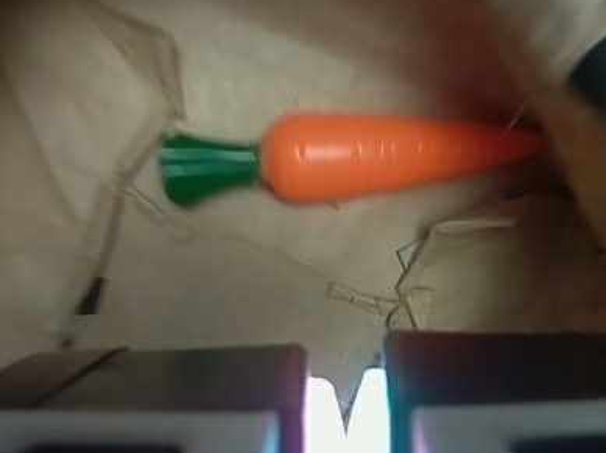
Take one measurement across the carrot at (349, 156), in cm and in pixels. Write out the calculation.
Actual size ≈ 13.3 cm
Endpoints: (161, 161), (534, 152)
Apparent size = sqrt((534 - 161)^2 + (161 - 152)^2) = 373 px
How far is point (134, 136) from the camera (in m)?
0.166
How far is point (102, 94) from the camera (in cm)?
16.3
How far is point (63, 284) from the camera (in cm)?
16.7
